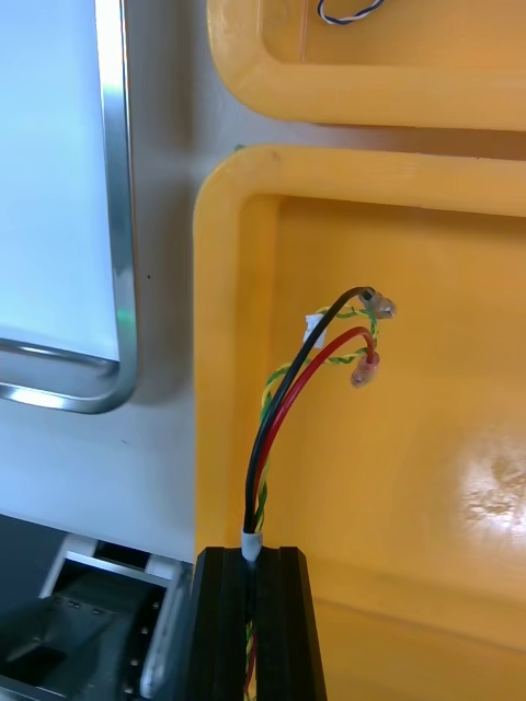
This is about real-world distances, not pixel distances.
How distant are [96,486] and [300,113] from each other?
0.278 meters

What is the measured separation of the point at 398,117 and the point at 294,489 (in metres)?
0.211

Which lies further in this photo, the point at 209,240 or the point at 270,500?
the point at 270,500

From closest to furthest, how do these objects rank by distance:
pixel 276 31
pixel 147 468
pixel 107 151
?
1. pixel 276 31
2. pixel 107 151
3. pixel 147 468

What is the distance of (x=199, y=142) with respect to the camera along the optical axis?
0.203m

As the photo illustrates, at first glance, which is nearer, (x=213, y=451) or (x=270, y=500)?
(x=213, y=451)

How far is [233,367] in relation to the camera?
17.0cm

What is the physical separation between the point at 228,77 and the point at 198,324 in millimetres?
82

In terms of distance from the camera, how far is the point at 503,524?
24.4 centimetres

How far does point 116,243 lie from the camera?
0.196 meters

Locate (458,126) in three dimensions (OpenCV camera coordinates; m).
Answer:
(0.059, -0.064, 0.122)

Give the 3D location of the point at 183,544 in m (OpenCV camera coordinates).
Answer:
(-0.051, 0.142, 0.313)

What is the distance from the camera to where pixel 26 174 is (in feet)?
0.732

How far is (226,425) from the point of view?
0.181m

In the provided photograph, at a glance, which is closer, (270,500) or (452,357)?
(452,357)

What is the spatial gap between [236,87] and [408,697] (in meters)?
0.333

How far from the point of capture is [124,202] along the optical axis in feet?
0.616

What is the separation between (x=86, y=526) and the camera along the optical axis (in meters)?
0.329

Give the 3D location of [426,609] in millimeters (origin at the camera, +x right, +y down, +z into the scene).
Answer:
(114, 171, 282)

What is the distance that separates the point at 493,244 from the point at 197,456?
16.1 cm

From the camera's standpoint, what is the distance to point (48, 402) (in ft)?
0.794

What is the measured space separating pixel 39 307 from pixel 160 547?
19.2cm

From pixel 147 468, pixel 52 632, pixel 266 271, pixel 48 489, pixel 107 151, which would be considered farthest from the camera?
pixel 52 632
